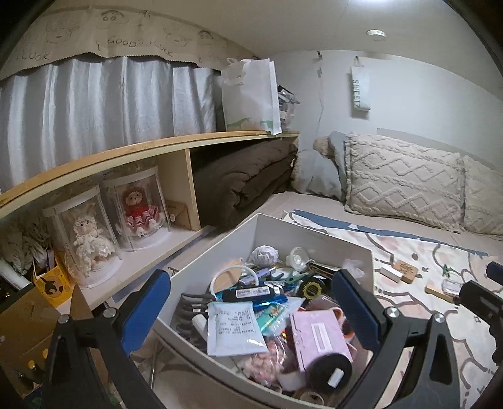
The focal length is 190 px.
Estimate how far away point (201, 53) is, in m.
0.709
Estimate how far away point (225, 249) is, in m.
0.338
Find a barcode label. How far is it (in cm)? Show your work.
Position in the image: (257, 291)
Opposite edges: (235, 294), (269, 290)
Size in the image = sqrt((269 - 235)**2 + (294 - 290)**2) = 34 px
Actual size ~ 5.1 cm
Distance from the camera = focal length * actual size / size in the image = 190 * 5.1 / 34 = 28.5 cm
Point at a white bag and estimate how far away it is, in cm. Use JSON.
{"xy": [250, 103], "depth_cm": 78.3}
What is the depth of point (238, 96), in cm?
79.3
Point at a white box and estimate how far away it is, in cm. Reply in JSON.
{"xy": [261, 230], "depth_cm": 43.1}
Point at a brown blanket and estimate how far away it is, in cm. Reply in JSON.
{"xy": [236, 183], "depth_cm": 57.5}
